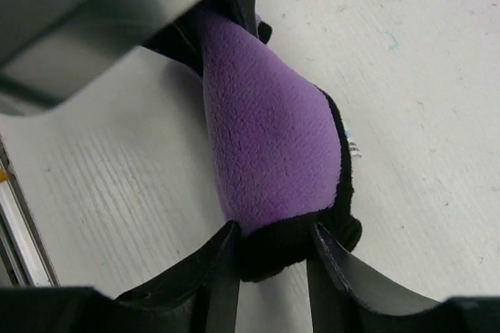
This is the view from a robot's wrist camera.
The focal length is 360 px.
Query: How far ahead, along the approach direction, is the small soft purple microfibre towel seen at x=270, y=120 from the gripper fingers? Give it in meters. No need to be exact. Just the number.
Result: 0.02
